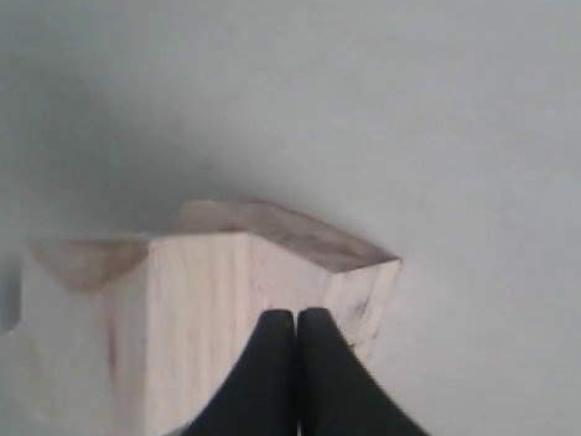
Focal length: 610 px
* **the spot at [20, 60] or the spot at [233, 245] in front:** the spot at [233, 245]
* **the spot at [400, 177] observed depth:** 303 millimeters
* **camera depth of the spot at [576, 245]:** 267 millimeters
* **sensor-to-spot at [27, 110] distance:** 430 millimeters
